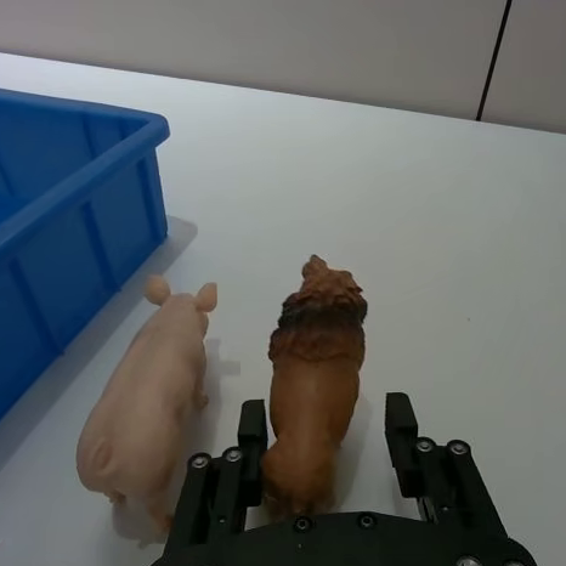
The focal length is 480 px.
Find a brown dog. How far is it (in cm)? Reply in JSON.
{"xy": [315, 352], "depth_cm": 15.8}
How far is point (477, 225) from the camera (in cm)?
33.6
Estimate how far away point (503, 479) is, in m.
0.194
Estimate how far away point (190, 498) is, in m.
0.135
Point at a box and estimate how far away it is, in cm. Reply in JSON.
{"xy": [49, 260], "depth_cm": 20.6}
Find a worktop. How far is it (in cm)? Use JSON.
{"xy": [545, 243], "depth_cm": 32.3}
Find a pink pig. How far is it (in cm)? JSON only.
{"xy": [158, 378], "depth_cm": 17.2}
